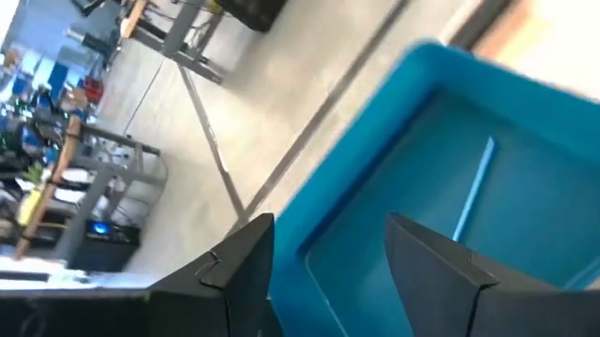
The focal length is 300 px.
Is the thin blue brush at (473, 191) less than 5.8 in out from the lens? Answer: No
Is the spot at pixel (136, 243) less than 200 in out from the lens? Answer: Yes
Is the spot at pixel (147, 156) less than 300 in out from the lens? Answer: Yes
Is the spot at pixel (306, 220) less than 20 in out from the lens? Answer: Yes
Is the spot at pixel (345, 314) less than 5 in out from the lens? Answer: No
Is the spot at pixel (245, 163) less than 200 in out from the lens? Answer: Yes
